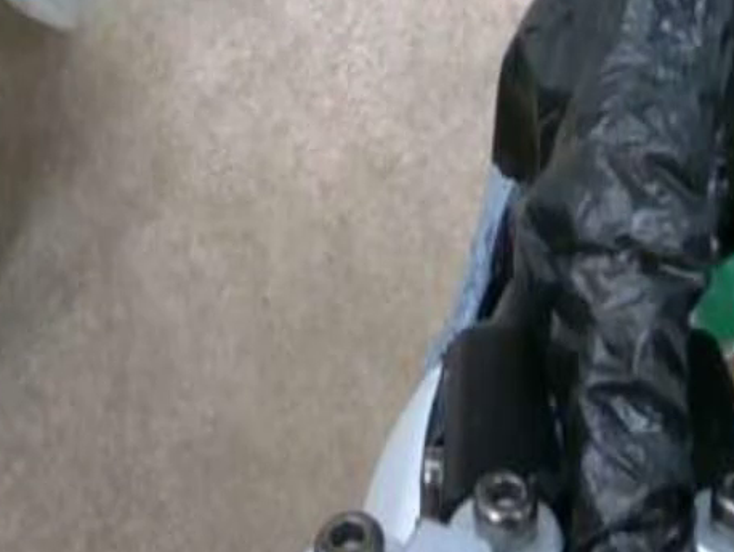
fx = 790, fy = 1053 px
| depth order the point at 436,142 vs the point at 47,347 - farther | the point at 436,142 |
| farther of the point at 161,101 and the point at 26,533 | the point at 161,101 |
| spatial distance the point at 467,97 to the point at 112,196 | 0.294 m |
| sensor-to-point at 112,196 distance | 0.564 m |
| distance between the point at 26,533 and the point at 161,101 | 0.244 m |
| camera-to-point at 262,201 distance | 0.591 m |
